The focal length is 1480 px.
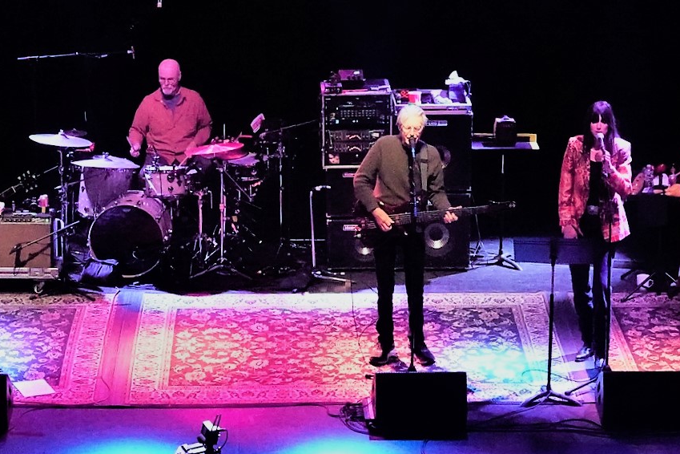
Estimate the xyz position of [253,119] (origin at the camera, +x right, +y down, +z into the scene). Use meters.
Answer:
(-0.84, -1.04, 14.28)

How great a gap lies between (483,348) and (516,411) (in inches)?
48.8

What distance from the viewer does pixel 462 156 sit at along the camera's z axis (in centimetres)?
1343

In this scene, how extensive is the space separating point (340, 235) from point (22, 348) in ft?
10.8

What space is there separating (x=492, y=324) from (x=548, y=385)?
158cm

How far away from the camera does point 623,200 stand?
12.4 m

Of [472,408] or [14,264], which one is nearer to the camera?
[472,408]

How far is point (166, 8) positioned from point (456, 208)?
4.70 meters

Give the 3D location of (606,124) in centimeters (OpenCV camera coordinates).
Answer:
(182, -70, 1032)

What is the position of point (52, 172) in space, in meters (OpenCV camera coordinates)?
(-2.66, -0.50, 13.58)

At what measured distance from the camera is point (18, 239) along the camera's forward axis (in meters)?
12.6

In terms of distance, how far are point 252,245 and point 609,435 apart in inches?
185

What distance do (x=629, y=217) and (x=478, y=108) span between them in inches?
94.3

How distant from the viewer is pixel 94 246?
40.7ft

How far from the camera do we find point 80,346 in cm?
1118

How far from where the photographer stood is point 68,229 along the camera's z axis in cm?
1285

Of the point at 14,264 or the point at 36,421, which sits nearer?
the point at 36,421

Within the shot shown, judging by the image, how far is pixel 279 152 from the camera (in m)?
13.2

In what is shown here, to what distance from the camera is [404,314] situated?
12.0 m

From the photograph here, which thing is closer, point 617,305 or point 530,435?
point 530,435

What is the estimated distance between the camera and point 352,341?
447 inches
